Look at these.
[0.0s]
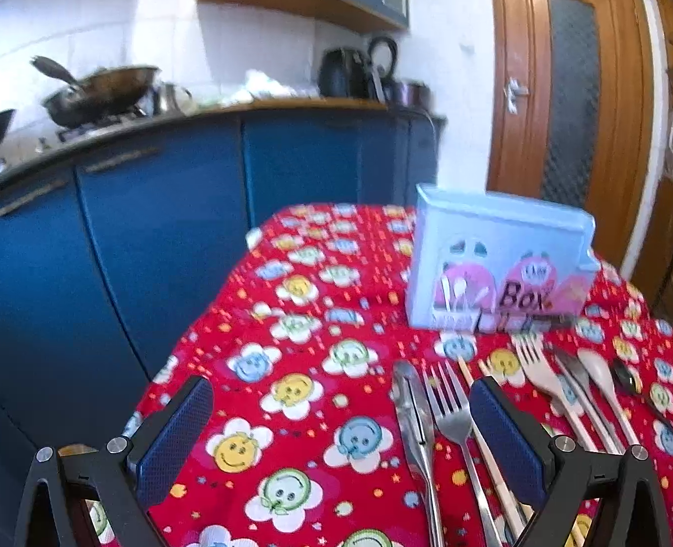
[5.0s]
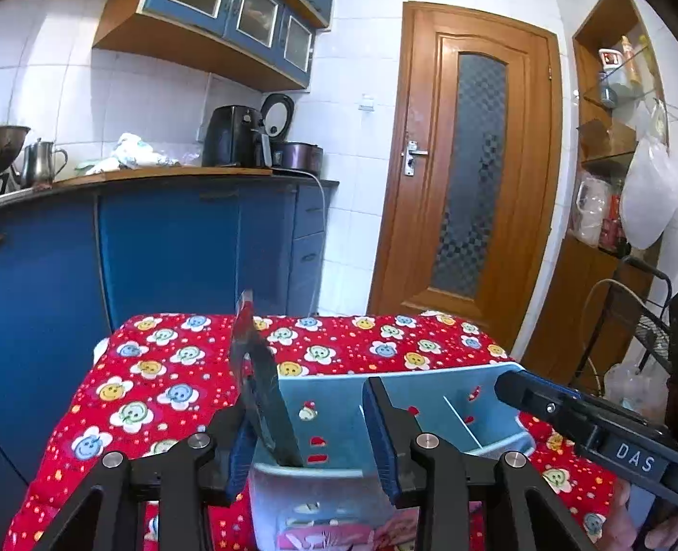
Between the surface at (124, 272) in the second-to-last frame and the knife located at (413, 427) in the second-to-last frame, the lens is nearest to the knife located at (413, 427) in the second-to-last frame.
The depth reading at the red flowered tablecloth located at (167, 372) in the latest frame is 26.9cm.
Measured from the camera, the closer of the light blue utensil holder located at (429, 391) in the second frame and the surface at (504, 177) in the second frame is the light blue utensil holder located at (429, 391) in the second frame.
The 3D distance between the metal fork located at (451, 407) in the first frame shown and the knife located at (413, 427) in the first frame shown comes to 3.4cm.
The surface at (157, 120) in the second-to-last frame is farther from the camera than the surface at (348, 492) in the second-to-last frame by 32.3cm.
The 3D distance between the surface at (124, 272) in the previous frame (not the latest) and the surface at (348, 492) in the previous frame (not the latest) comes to 58.6cm.
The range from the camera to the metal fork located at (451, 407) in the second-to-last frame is 17.8cm.
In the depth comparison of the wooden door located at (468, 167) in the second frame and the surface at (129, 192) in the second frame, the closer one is the surface at (129, 192) in the second frame.
